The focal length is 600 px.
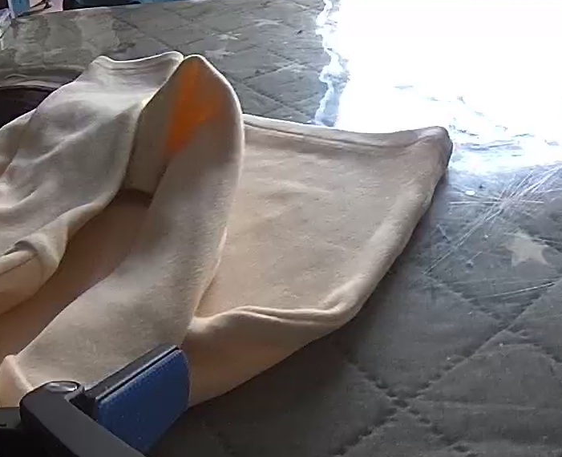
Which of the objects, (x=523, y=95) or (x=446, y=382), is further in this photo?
(x=523, y=95)

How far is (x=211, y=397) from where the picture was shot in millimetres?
183

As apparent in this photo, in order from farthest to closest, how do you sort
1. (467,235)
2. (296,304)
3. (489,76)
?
(489,76) → (467,235) → (296,304)

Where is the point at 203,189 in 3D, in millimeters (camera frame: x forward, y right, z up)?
(241, -32, 16)

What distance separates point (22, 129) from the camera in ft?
1.051

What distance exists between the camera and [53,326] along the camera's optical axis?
7.85 inches

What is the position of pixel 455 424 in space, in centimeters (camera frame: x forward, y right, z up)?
(16.4, 5.0, -5.8)

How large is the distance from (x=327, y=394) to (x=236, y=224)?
0.092 metres

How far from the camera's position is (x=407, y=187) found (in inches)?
10.20

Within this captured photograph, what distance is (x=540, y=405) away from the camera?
0.538 ft

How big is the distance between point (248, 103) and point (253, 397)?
0.708 feet

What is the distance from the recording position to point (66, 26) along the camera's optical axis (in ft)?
1.825

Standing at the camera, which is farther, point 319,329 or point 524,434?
point 319,329

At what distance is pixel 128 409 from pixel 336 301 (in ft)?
0.355

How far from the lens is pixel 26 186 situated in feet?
0.917

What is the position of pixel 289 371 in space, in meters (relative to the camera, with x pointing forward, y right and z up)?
(0.189, 0.002, -0.046)

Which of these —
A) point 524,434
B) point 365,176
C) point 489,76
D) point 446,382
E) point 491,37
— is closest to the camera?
point 524,434

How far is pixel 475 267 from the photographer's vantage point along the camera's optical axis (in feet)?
0.721

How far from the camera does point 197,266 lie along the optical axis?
213mm

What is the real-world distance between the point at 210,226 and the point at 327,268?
47 mm

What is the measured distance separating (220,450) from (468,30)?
0.399 m

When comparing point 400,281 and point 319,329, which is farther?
point 400,281

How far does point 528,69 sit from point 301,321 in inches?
11.15
